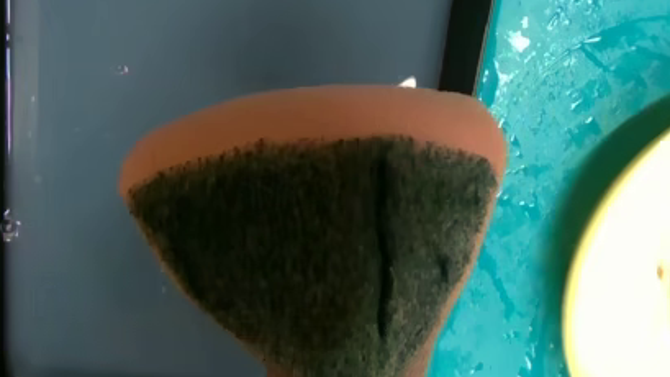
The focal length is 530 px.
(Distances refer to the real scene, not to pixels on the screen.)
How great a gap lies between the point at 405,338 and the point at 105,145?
0.601ft

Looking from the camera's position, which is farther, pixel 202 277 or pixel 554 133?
pixel 554 133

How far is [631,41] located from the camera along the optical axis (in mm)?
219

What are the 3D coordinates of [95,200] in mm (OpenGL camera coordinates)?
(-102, -5, -228)

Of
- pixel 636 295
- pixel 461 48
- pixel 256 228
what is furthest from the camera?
pixel 636 295

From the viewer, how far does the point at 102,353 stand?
0.239 m

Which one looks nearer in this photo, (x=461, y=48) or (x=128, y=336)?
(x=461, y=48)

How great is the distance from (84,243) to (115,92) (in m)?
0.066

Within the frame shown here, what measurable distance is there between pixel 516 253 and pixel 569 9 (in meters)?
0.103

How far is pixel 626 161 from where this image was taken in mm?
227

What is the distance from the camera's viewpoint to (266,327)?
0.260ft

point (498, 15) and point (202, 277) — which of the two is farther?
point (498, 15)

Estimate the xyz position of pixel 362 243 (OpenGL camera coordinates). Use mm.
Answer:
(4, -8, -77)

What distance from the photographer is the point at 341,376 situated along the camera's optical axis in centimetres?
7.7

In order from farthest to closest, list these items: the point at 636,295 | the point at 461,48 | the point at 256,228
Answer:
the point at 636,295
the point at 461,48
the point at 256,228

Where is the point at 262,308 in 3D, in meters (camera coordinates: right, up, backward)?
(-0.011, -0.018, -0.079)

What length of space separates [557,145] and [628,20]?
0.185 ft

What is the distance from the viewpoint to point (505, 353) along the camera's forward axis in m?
0.242

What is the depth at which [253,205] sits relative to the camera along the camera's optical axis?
0.078 meters

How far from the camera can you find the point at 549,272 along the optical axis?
0.772 ft

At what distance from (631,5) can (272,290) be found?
8.26 inches

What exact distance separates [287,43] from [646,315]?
200 millimetres

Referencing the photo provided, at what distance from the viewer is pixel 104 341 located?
9.37 inches
